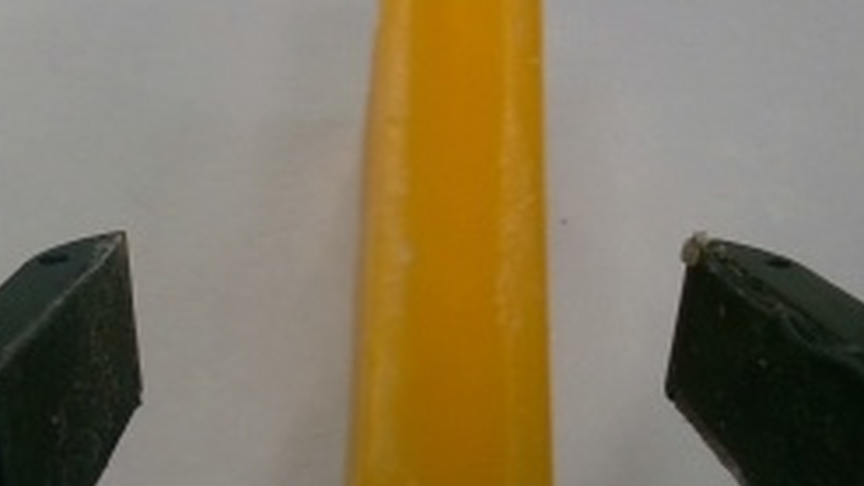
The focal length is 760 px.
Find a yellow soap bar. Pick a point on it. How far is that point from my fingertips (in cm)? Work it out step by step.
Where the fingertips would meet: at (390, 268), depth ≈ 10.8 cm
Yellow soap bar: at (452, 414), depth ≈ 11.4 cm
Ahead = object depth − fingertip depth = 11.4 − 10.8 = 0.6 cm
Right of the fingertips ≈ 1.0 cm
Down from the fingertips ≈ 2.2 cm
Total distance = √(ahead² + right² + down²) = √(0.6² + 1.0² + 2.2²) = 2.5 cm
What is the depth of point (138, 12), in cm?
20.8
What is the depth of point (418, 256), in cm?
12.0
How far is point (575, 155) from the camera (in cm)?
20.2
